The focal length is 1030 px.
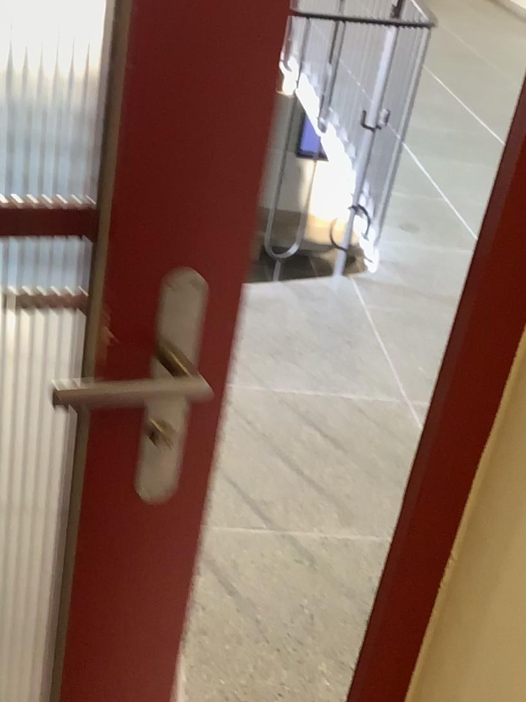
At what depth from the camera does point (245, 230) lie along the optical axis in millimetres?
833

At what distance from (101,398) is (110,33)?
301 mm

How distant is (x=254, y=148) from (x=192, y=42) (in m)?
0.09

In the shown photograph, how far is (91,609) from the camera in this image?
3.29ft

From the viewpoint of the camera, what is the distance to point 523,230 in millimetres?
456

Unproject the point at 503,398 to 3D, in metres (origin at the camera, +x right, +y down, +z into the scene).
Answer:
(0.11, 0.02, 0.48)

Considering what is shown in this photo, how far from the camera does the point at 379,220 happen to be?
386 centimetres

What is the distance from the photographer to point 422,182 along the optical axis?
4875 millimetres

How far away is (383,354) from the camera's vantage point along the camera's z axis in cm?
325

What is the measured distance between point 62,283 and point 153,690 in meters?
0.47

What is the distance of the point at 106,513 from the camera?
0.95 m

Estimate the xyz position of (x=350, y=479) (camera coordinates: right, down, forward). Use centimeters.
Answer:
(22, 33, 259)

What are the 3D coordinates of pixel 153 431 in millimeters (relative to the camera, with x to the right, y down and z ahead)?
(-94, 70, 889)

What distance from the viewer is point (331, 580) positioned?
223 cm

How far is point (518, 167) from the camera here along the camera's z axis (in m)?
0.45

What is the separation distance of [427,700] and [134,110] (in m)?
0.44
